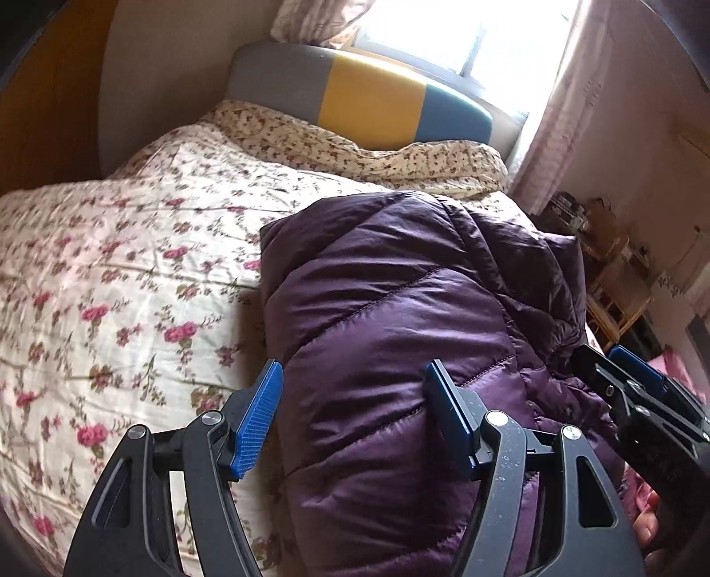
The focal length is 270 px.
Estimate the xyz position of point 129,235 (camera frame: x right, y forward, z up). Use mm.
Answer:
(-270, 243, 74)

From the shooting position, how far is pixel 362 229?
0.598 ft

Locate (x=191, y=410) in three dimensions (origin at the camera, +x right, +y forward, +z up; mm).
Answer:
(-116, 160, -81)

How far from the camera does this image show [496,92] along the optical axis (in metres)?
1.022

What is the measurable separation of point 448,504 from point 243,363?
178 millimetres

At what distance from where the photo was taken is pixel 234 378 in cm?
19.2

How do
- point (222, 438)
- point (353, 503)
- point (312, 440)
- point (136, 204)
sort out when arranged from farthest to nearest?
1. point (136, 204)
2. point (312, 440)
3. point (353, 503)
4. point (222, 438)

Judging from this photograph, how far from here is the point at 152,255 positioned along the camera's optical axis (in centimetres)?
23.9

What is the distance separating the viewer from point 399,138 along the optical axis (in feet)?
2.930

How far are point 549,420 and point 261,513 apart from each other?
17.9cm

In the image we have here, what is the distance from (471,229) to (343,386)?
131 mm

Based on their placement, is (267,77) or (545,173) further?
(545,173)

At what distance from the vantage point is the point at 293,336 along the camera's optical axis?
160mm

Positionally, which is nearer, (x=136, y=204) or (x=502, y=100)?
(x=136, y=204)

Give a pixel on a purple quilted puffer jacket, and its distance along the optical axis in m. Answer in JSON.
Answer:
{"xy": [400, 320], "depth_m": 0.143}

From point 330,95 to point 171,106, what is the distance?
785 mm

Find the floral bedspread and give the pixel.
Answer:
(110, 284)

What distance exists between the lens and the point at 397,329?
0.140 m

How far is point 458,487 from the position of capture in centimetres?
8.6
